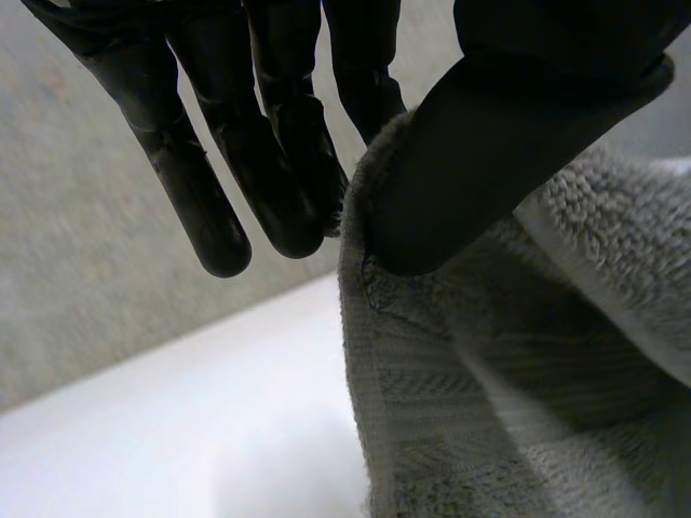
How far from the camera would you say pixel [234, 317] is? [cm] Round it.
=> 69
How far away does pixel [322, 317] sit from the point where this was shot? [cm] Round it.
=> 56
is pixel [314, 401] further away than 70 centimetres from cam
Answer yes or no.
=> No.
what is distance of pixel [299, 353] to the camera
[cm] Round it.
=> 48
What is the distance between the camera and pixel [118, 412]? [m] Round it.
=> 0.48
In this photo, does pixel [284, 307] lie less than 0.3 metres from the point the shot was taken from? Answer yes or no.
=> No.
